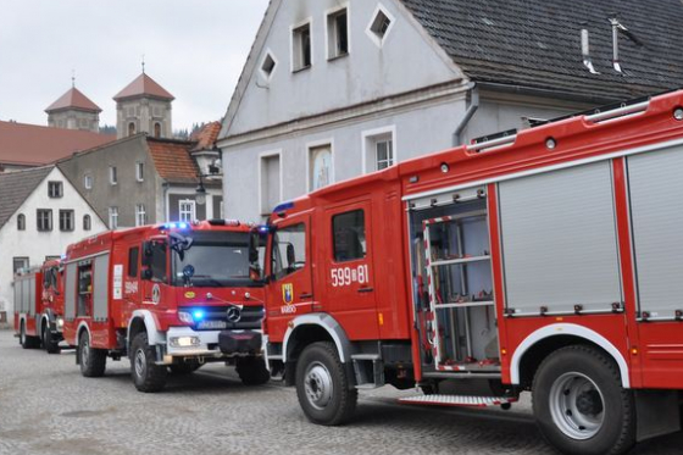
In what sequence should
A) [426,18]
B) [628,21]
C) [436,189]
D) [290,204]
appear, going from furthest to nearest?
[628,21]
[426,18]
[290,204]
[436,189]

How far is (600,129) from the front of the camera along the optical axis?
7.61m

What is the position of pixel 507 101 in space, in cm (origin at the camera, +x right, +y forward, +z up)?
(331, 1848, 250)

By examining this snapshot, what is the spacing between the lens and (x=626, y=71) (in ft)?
70.4

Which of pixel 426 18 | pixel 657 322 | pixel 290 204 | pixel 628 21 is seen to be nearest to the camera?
pixel 657 322

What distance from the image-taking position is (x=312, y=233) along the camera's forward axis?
1124 cm

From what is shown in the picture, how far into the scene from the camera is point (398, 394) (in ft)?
44.5

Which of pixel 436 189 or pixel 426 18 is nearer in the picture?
pixel 436 189

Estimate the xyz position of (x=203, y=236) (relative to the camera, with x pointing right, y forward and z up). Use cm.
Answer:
(-224, 1536, -14)

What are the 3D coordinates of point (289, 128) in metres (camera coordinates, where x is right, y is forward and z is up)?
(-1.27, 23.02, 2.42)

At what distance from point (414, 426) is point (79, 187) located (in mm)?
58279

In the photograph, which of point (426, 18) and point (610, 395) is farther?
point (426, 18)

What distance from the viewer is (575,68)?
20.3 metres

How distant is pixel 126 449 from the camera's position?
977 cm

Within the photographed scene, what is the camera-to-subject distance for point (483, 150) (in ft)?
28.7

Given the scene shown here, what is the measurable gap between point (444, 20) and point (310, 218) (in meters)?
9.62

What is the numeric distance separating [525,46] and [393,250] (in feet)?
37.6

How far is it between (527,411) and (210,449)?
12.9 feet

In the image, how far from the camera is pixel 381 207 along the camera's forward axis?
10051 mm

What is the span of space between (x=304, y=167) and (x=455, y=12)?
17.2 ft

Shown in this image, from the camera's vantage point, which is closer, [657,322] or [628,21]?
[657,322]

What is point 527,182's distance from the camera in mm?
8288

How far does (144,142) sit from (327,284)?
166ft
